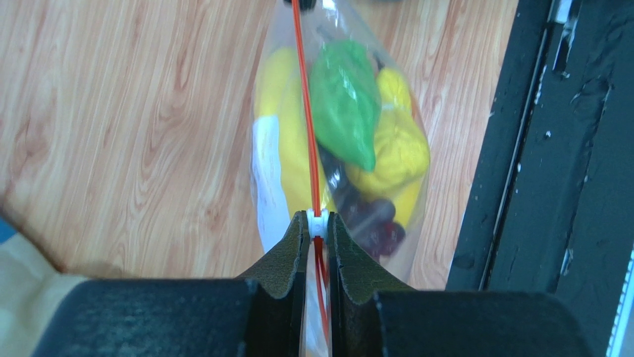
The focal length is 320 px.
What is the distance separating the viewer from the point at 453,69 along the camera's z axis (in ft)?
1.140

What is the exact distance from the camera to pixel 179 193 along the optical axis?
1.279 feet

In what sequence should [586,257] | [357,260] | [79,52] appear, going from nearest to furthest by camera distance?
[357,260] < [586,257] < [79,52]

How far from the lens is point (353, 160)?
178 millimetres

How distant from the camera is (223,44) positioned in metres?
0.390

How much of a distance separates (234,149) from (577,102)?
371 millimetres

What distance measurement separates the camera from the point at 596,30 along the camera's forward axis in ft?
1.063

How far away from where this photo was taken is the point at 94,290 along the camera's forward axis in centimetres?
3.3

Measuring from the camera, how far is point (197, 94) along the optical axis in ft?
1.286

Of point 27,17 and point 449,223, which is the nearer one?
point 449,223

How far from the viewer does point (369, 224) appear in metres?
0.193

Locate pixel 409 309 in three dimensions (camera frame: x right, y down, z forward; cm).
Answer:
(0.9, 1.3, 3.2)

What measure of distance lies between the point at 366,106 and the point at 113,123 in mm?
372

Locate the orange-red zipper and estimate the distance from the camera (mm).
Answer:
(307, 111), 166 mm

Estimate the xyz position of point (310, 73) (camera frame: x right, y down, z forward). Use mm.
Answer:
(-6, -61, 180)

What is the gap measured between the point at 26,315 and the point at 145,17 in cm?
36.7

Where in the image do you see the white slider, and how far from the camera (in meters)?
(317, 223), 0.130 meters

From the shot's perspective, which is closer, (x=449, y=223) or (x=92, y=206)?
(x=449, y=223)

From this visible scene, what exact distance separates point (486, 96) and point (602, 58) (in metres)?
0.115
